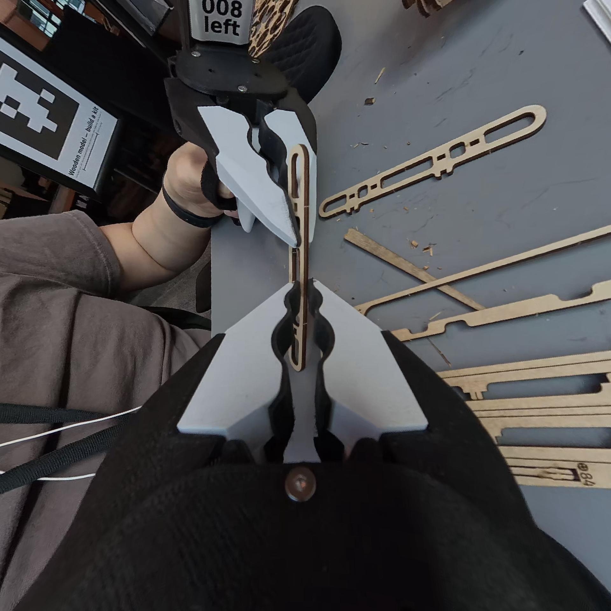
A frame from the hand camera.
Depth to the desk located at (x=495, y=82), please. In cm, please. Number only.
14.3
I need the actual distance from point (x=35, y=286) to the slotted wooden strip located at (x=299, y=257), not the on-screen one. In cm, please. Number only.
29.2
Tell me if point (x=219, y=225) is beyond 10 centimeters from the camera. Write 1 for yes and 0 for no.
1
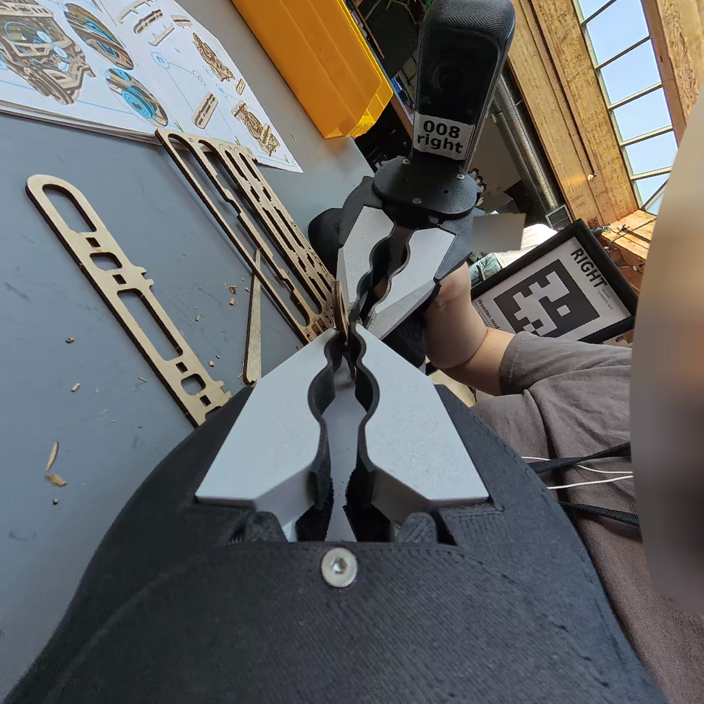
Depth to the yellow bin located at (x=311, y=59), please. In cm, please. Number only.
39.2
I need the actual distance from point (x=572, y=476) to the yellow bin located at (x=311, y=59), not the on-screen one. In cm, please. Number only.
55.7
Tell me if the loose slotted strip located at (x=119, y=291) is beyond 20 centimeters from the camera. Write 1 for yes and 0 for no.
0
